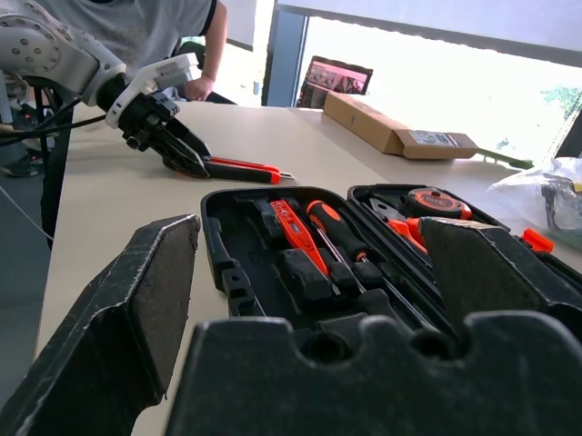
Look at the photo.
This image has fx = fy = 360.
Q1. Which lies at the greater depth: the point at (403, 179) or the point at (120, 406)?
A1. point at (403, 179)

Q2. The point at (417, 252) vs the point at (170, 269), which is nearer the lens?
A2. point at (170, 269)

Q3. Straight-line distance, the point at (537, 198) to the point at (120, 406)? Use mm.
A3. 509

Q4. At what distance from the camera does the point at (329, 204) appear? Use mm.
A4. 363

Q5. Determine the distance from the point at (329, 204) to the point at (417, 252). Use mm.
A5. 105

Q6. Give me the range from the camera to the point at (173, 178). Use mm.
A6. 397

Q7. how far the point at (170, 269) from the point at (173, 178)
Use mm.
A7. 341

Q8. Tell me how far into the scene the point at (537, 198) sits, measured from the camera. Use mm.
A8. 438

